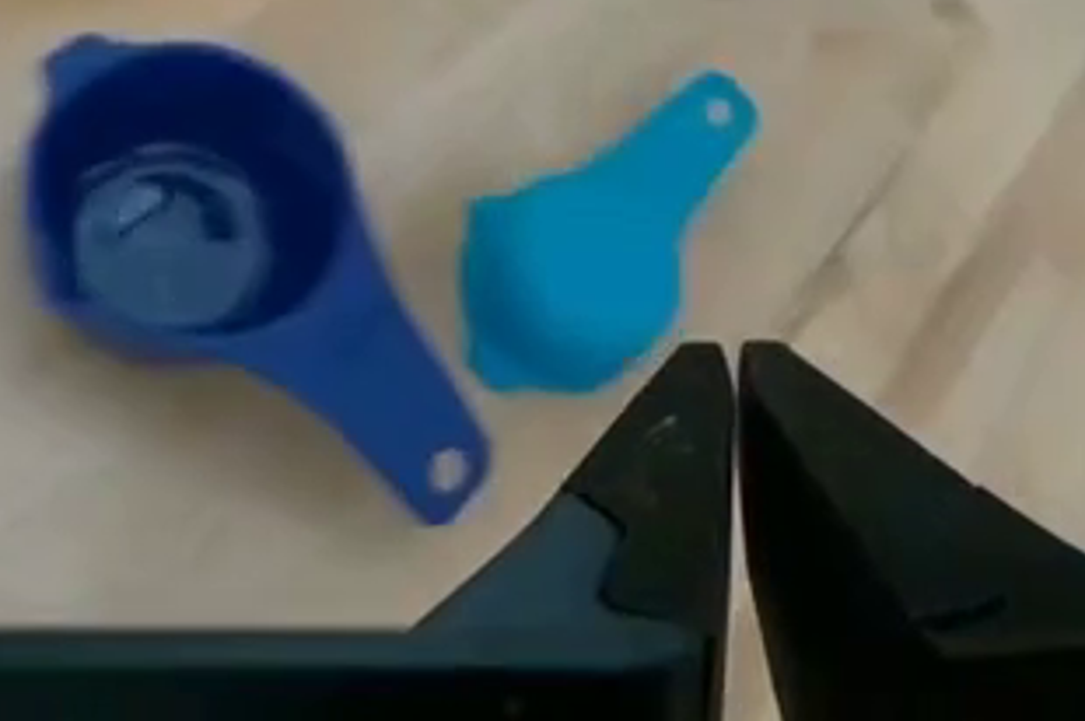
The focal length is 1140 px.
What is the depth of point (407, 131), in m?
0.351
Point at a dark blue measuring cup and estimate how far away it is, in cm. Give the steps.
Position in the image: (208, 260)
Opposite edges: (213, 363), (337, 139)
Apparent span = sqrt((337 - 213)^2 + (363 - 139)^2) = 256 px
Physical span ≈ 6.3 cm
Distance from the camera = focal length * physical span / apparent span = 1140 * 6.3 / 256 = 28.1 cm
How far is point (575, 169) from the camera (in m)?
0.372
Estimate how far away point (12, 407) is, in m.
0.269
